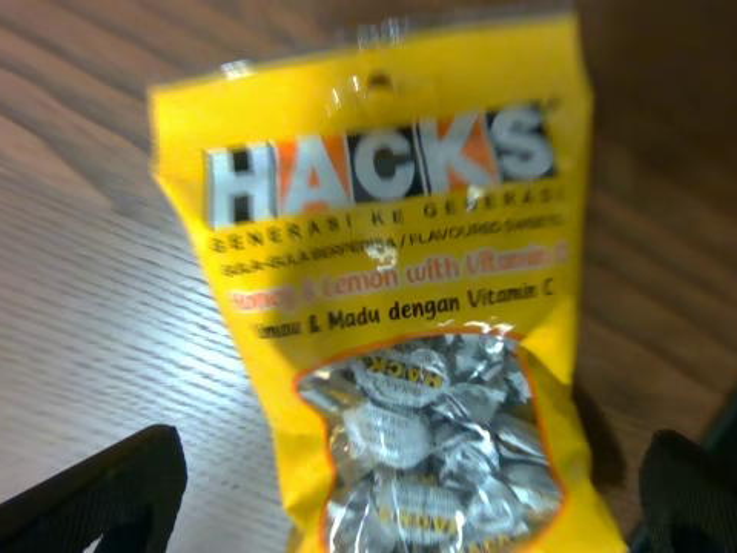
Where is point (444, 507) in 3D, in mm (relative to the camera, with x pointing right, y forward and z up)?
(19, 120, -57)

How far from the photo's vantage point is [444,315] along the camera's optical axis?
0.119 m

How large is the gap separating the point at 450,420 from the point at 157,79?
0.396ft

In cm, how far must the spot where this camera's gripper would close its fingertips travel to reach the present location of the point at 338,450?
3.4

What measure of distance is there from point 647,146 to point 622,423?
90mm

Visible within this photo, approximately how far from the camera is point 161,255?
155mm

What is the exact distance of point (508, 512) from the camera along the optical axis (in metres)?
0.120

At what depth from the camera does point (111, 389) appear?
0.168 metres

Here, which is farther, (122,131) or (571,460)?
(122,131)

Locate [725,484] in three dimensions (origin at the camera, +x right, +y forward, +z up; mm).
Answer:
(51, 67, -30)

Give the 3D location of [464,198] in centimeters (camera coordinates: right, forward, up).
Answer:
(2.2, 11.5, 1.8)

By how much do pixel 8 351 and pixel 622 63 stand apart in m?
0.205

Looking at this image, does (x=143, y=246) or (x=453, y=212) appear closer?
(x=453, y=212)

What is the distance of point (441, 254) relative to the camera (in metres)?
0.117

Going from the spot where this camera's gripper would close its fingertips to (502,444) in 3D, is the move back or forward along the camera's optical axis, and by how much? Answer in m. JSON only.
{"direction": "forward", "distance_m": 0.025}

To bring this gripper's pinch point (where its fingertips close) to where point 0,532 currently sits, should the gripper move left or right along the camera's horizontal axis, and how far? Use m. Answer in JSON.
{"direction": "left", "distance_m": 0.049}

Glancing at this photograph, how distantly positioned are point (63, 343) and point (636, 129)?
186 millimetres

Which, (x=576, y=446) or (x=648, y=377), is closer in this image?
(x=576, y=446)

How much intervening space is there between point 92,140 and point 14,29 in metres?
0.033

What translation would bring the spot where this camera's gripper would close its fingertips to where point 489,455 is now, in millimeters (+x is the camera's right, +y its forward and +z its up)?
(22, 25, -10)

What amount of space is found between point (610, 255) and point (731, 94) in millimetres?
56

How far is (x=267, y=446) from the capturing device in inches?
6.69

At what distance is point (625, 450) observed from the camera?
163mm

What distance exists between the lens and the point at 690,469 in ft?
0.246

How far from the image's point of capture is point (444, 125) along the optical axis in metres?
0.114
